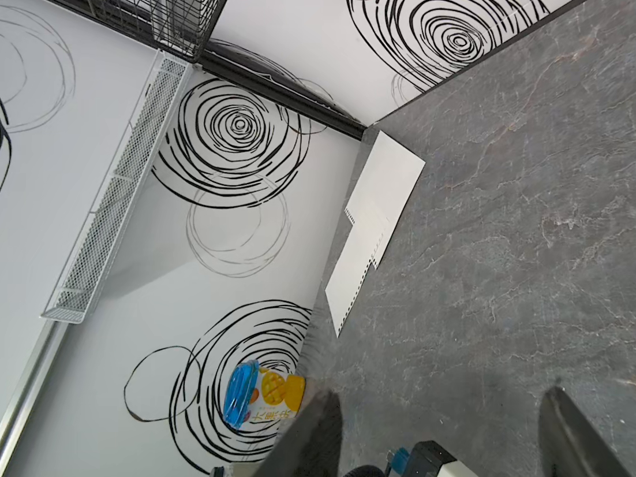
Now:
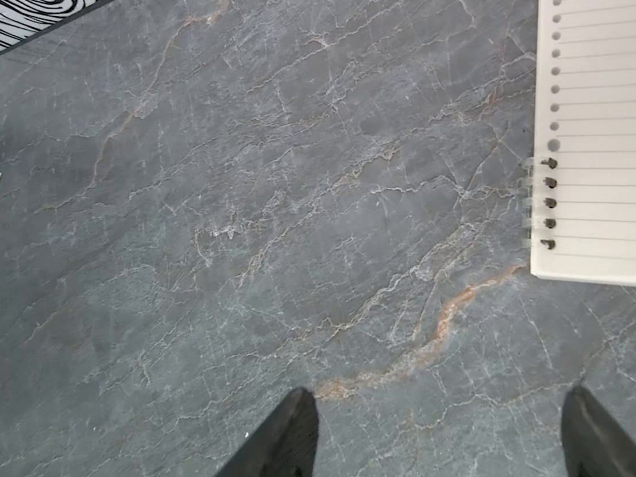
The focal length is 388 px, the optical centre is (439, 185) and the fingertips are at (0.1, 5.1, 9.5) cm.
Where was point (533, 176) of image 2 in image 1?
out of view
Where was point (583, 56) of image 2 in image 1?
out of view
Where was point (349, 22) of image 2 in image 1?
out of view
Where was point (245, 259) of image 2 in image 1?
[581, 248]
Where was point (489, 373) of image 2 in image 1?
out of view
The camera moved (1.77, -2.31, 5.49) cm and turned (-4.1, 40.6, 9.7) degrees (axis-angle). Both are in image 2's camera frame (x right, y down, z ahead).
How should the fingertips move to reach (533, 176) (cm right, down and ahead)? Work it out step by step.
Match in image 1: out of view, so can't triangulate
Depth ≈ 20.1 cm
Right of the camera = (x - centre x) · depth / focal length = (533 - 439) · 20.1 / 388 = 4.9 cm
Down from the camera = (y - centre y) · depth / focal length = (176 - 185) · 20.1 / 388 = -0.5 cm
From the fingertips = (right, down, depth) - fingertips = (4.9, -0.5, 20.1) - (0.1, 5.1, 9.5) = (4.8, -5.6, 10.6) cm
Between the fingers? no
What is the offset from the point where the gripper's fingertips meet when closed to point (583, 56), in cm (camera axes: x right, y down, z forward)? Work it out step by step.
Match in image 1: out of view, so can't triangulate
Depth ≈ 20.4 cm
Right of the camera ≈ 7.6 cm
Down from the camera ≈ -6.3 cm
From the fingertips = (right, down, depth) - fingertips = (7.6, -6.3, 20.4) - (0.1, 5.1, 9.5) = (7.5, -11.4, 10.9) cm
Between the fingers? no
